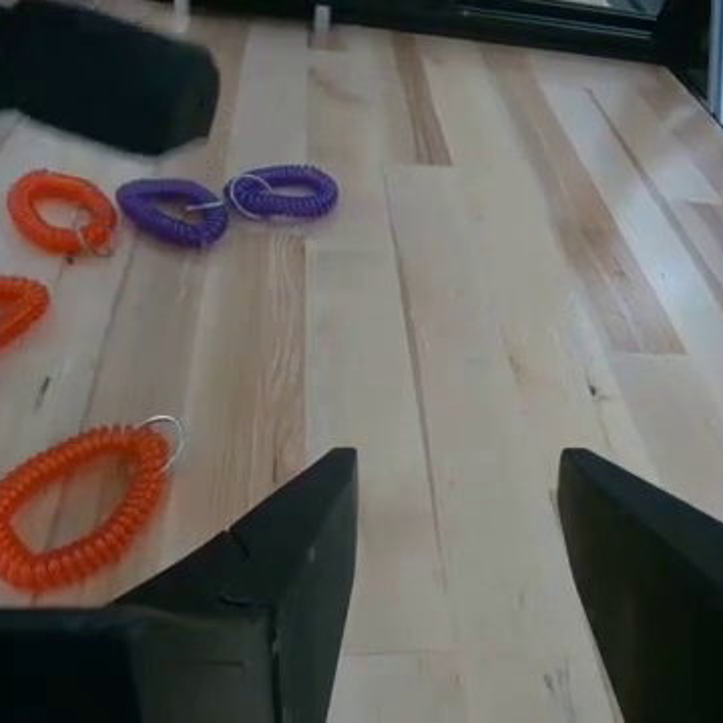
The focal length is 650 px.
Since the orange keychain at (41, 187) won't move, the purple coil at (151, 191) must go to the left in the image to meet it.
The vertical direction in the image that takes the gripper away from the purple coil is down.
